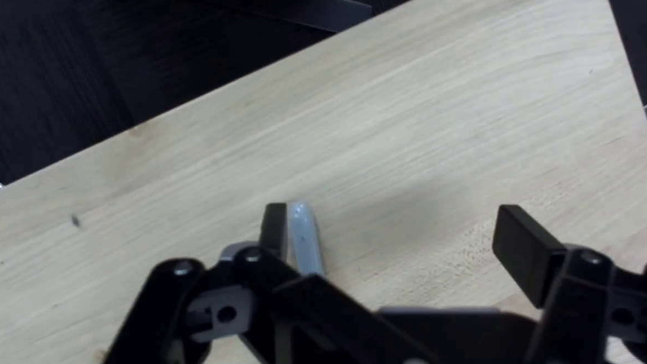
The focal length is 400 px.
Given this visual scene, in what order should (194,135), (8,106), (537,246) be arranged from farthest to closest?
(8,106), (194,135), (537,246)

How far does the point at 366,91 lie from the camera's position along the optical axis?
0.185 meters

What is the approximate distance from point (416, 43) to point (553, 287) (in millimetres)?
125

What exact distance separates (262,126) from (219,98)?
0.022 meters

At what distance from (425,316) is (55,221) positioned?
16.3 cm

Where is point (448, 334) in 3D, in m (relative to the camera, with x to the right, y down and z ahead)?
(0.027, 0.033, 0.089)

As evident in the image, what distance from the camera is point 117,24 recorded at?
38.25 inches

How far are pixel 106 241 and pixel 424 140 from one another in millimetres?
152

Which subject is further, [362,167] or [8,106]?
[8,106]

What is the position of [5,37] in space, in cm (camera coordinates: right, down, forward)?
(-75.5, -34.2, 94.5)

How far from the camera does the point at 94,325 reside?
0.183 meters

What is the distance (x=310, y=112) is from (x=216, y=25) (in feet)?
3.042

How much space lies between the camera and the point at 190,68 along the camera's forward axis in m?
1.005

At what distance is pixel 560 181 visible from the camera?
0.662 feet

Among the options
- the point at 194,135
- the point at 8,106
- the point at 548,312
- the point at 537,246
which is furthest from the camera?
the point at 8,106

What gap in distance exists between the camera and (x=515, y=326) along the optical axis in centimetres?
9.2

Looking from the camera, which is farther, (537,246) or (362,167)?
(362,167)

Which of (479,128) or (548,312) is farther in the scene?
(479,128)

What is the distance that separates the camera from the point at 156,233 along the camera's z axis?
0.595ft

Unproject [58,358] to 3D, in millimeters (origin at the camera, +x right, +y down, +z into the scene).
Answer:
(-121, 80, 183)

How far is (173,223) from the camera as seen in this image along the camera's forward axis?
182 millimetres

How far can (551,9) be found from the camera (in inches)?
7.51

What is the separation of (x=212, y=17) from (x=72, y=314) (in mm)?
952
